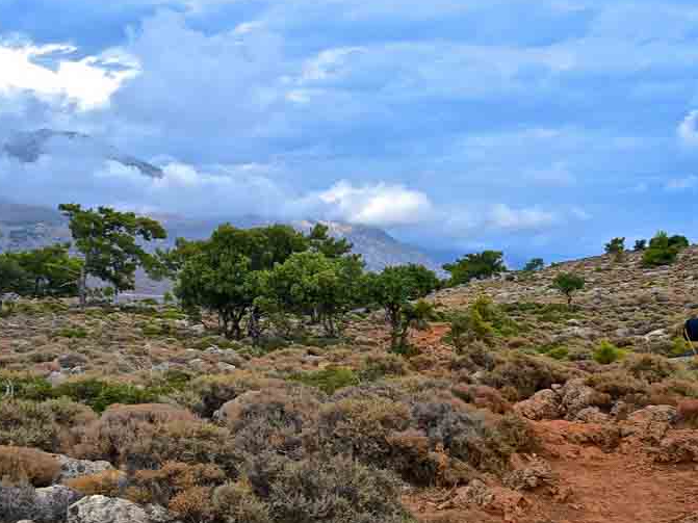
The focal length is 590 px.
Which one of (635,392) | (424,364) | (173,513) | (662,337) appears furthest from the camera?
(662,337)

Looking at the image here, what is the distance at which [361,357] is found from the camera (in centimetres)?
2096

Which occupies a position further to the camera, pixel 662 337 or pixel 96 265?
pixel 96 265

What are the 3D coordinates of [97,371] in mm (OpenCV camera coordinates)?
(-6818, 3016, 16310)

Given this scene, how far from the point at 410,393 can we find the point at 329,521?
5148mm

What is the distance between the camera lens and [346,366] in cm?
1823

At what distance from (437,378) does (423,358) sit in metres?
4.92

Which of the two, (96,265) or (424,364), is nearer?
(424,364)

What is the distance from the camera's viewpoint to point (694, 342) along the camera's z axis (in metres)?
7.23

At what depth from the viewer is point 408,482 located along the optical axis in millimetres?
7198

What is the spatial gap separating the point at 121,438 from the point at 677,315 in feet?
106

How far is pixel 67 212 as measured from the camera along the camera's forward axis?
5608cm

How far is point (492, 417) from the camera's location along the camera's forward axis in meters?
8.95

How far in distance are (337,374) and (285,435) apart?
6.30m

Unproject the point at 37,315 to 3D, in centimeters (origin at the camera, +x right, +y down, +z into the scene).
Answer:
(-2304, 408, 4493)

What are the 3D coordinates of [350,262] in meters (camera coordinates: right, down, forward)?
(0.09, 0.11, 36.05)

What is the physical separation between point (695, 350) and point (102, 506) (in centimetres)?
706

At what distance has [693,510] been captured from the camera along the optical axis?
606 cm

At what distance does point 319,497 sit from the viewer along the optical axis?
523 centimetres

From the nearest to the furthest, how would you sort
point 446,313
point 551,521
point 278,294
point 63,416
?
point 551,521 → point 63,416 → point 278,294 → point 446,313

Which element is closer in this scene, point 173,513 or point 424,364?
point 173,513

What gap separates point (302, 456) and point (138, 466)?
66.0 inches

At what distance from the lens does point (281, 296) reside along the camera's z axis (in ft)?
109
